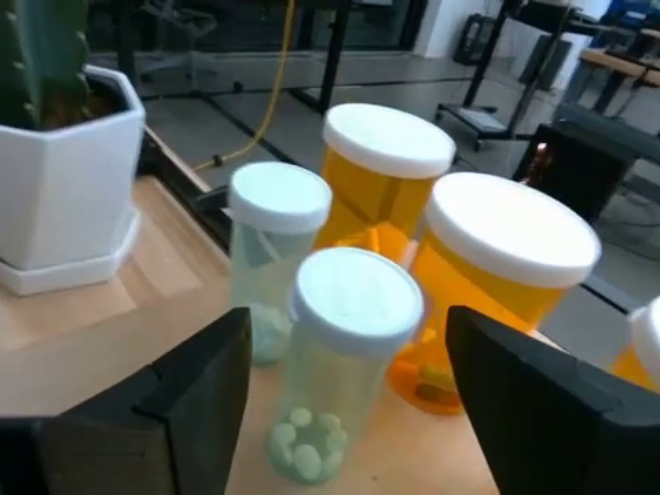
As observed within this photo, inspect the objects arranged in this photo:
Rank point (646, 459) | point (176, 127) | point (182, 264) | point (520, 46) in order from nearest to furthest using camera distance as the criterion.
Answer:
point (646, 459), point (182, 264), point (176, 127), point (520, 46)

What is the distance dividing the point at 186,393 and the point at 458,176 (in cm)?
9.9

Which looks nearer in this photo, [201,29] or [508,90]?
[201,29]

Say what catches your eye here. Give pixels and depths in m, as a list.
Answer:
- pale green bottle [338,359]: 0.085 m

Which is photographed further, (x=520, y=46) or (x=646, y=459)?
(x=520, y=46)

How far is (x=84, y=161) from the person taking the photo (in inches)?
11.06

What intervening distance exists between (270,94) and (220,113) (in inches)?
22.74

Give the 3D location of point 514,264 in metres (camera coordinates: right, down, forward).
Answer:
(0.042, 0.004, 0.103)

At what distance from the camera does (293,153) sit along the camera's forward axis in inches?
99.67

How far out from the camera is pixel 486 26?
4.61 metres

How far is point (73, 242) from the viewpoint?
0.32 metres

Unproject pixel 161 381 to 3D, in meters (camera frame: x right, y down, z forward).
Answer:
(-0.026, 0.020, 0.066)

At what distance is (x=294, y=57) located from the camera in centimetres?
384.0

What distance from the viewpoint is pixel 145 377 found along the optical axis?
68 millimetres

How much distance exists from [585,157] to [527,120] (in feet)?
3.47

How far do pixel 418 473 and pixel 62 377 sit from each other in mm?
104

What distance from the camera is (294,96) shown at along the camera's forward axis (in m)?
3.29

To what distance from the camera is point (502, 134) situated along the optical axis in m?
3.22
